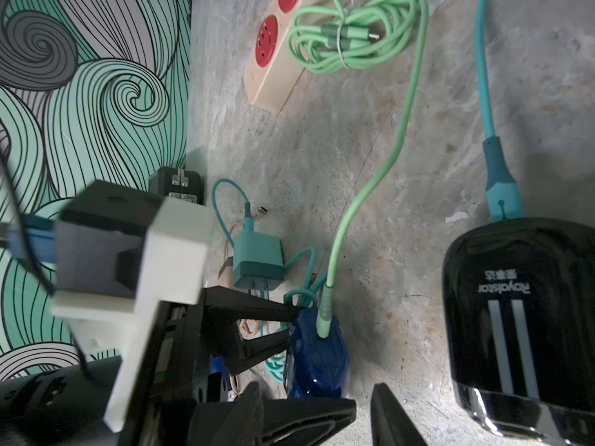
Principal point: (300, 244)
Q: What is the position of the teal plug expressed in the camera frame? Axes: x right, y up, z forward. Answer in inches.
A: [2.9, 0.7, 4.2]
